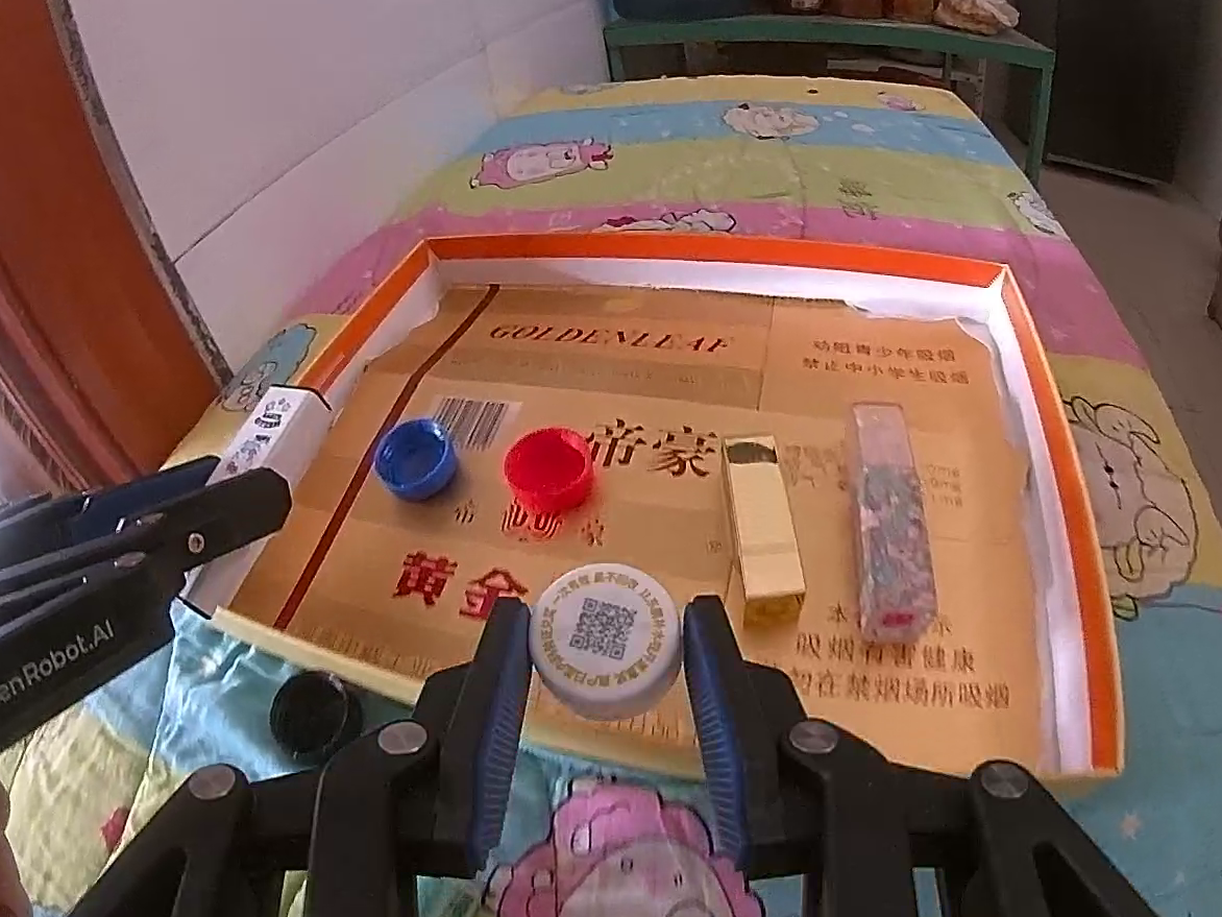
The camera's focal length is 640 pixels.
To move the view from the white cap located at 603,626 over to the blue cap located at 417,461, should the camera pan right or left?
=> Left.
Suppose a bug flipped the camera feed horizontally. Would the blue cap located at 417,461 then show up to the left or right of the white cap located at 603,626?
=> Right.
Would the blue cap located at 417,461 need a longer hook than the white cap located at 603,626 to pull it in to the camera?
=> Yes.
